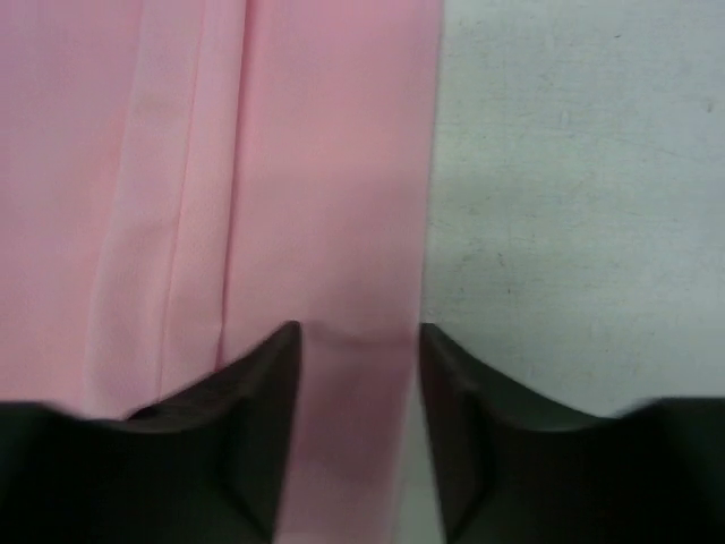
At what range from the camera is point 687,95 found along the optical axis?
6.51 inches

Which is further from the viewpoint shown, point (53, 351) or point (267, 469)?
point (53, 351)

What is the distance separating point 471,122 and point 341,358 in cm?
10.1

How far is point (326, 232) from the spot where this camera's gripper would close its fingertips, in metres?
0.038

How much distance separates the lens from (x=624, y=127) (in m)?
0.166

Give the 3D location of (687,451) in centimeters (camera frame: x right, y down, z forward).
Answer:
(2.3, 1.2, 3.0)

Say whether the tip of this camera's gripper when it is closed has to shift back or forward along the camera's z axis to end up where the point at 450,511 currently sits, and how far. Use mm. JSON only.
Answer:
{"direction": "back", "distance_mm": 54}

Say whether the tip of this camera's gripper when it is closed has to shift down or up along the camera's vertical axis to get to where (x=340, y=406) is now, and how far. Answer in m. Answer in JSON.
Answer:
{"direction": "down", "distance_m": 0.032}

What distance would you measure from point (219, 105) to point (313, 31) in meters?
0.044

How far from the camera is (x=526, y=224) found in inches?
6.62

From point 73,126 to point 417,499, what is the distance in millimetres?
195

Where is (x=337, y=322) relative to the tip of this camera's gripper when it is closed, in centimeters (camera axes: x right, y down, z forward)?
(-0.6, 0.1, 1.6)

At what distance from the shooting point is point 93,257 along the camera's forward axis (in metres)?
0.168

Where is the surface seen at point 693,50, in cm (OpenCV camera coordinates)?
(12.4, -8.2, 16.5)

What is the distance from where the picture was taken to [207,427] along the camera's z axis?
0.066m

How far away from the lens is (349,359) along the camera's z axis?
166 mm

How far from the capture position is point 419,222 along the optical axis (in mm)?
167

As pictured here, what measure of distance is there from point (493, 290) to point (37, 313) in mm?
175

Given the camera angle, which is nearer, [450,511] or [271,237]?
[450,511]

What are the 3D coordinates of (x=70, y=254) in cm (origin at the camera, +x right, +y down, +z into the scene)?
(-11.0, -0.6, 16.8)

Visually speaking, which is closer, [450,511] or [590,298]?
[450,511]

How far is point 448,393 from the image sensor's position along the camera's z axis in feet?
0.315

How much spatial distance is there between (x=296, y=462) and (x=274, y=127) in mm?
125

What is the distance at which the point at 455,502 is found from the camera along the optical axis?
8.9cm

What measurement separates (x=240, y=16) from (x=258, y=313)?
0.110m
